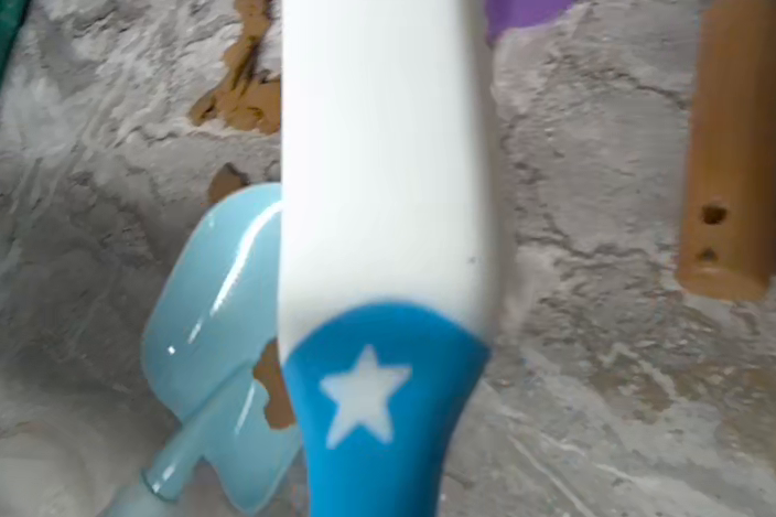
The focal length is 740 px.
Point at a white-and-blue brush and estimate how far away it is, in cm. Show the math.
Position in the image: (390, 260)
Opposite edges: (278, 340), (489, 345)
Apparent size = √((489 − 278)² + (345 − 340)²) = 211 px
True size ≈ 2.9 cm
Distance = focal length × true size ÷ apparent size = 740 × 2.9 ÷ 211 = 10.2 cm
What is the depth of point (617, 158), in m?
0.244
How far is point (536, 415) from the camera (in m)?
0.242
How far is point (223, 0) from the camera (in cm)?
39.7
